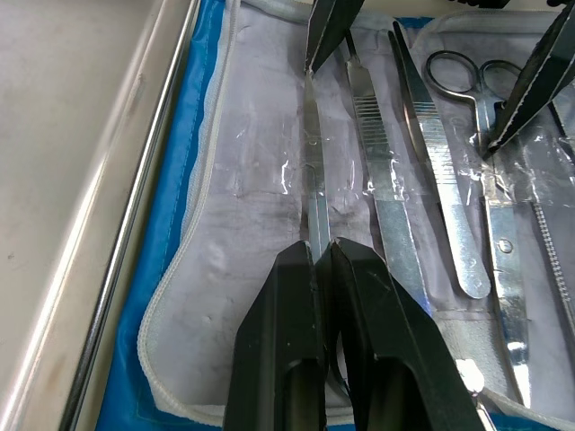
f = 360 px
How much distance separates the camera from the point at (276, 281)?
~72 millimeters

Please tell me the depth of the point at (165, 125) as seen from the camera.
~127 millimeters

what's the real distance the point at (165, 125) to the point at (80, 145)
~39 millimeters

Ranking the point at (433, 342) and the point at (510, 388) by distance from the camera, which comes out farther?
the point at (510, 388)

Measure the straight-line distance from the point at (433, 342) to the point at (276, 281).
~31 millimeters

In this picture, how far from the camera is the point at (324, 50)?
~131 millimeters

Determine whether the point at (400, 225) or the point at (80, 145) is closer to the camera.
the point at (400, 225)

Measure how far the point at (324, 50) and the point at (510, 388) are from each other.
~121 millimeters

